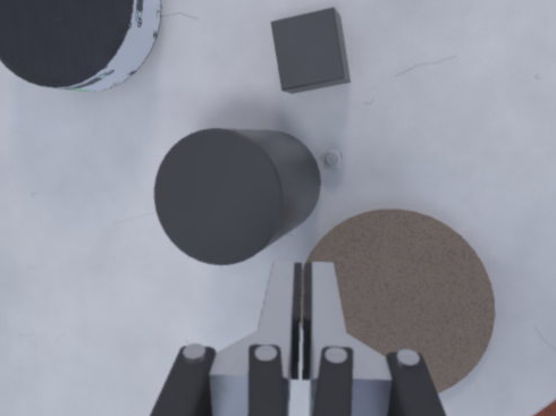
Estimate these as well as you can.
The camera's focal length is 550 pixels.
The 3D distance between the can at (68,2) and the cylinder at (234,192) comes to 13.0 cm.
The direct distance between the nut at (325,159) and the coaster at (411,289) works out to 7.4 cm.
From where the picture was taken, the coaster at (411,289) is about 25.8 cm away.
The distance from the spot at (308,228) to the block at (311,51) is 8.6 cm.
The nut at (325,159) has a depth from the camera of 26.2 cm.
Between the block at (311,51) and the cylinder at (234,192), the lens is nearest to the cylinder.
